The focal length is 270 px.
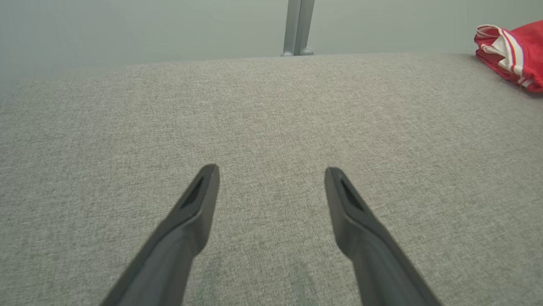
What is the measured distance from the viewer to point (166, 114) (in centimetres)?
22.0

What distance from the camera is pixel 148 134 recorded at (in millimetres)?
201

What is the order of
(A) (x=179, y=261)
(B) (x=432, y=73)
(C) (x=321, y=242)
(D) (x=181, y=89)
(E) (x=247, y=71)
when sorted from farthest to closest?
(B) (x=432, y=73), (E) (x=247, y=71), (D) (x=181, y=89), (C) (x=321, y=242), (A) (x=179, y=261)

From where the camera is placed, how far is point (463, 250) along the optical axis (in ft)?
0.497

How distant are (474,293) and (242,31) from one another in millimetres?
608

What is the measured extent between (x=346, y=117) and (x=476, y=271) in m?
0.141

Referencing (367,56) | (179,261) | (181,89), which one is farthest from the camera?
(367,56)

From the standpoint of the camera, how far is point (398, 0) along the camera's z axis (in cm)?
67.3

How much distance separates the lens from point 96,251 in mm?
133

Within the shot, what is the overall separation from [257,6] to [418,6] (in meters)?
0.434

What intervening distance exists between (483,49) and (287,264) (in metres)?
0.441

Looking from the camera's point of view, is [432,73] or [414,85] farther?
[432,73]

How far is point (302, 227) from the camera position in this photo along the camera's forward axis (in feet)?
0.501

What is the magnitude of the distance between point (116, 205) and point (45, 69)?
57.4 centimetres

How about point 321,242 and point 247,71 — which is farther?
point 247,71

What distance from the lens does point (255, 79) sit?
0.281 meters

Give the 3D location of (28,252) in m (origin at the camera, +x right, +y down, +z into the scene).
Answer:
(-0.128, 0.052, 0.129)

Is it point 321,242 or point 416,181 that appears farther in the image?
point 416,181

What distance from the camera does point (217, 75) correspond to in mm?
282

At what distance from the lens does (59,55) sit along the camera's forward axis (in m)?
0.523

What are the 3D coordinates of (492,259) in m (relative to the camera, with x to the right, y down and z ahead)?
(0.127, 0.061, 0.149)

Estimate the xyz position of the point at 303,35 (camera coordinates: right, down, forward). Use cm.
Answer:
(7.9, -28.8, 65.9)

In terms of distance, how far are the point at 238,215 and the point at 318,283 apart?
5.7 cm
